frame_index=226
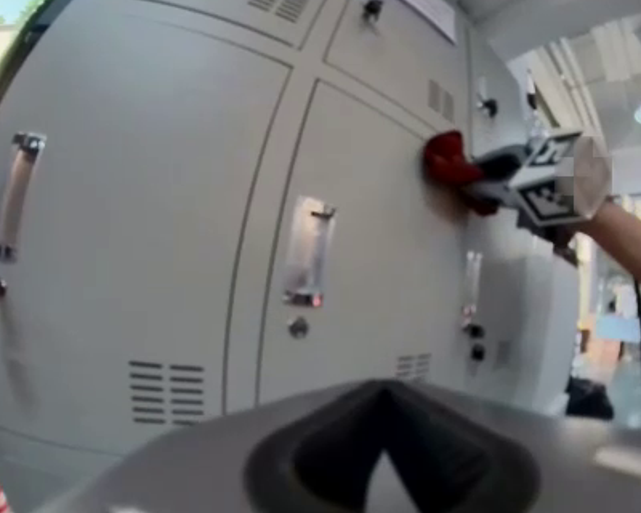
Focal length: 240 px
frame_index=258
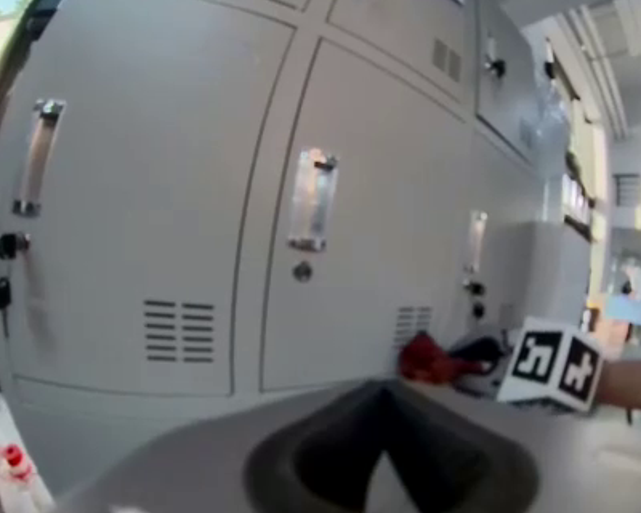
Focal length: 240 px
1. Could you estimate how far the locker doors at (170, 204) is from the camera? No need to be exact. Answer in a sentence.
The locker doors at (170, 204) sit 0.22 meters from the camera.
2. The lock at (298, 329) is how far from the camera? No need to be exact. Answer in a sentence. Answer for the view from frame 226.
The distance from the camera to the lock at (298, 329) is 0.24 meters.
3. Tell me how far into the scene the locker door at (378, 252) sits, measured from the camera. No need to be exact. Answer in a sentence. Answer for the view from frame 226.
The locker door at (378, 252) is at a depth of 0.28 meters.
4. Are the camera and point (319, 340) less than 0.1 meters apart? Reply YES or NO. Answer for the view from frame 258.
NO
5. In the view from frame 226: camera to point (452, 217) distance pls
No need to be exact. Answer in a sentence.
The camera sees point (452, 217) at a depth of 0.34 meters.
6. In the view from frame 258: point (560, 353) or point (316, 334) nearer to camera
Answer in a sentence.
The nearer to the camera, of point (560, 353) and point (316, 334), is point (560, 353).
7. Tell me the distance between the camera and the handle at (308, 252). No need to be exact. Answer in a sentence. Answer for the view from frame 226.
From where the picture was taken, the handle at (308, 252) is about 0.25 meters away.
